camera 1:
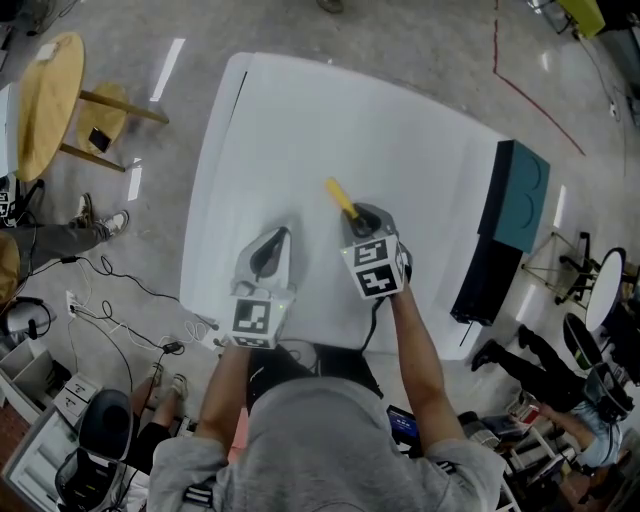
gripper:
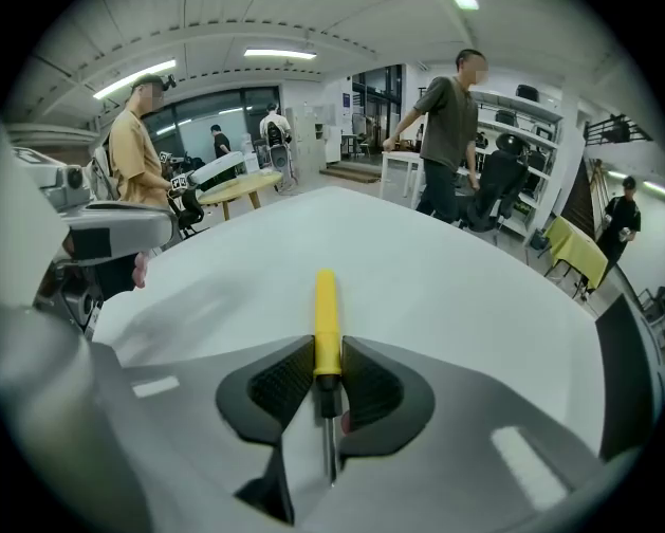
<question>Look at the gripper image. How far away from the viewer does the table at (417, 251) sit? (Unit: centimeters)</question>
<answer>Around 20.7 cm.</answer>
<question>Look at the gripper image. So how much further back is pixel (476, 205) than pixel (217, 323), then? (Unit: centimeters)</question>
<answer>Estimated 84.1 cm.</answer>
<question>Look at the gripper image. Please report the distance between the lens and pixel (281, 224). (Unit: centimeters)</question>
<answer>Approximately 26.8 cm.</answer>
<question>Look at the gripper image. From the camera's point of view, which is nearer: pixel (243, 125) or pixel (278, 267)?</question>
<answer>Pixel (278, 267) is nearer.</answer>
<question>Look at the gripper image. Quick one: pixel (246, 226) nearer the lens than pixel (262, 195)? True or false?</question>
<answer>True</answer>
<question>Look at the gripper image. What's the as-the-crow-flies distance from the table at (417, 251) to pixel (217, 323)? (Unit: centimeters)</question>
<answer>Roughly 26.2 cm in a straight line.</answer>
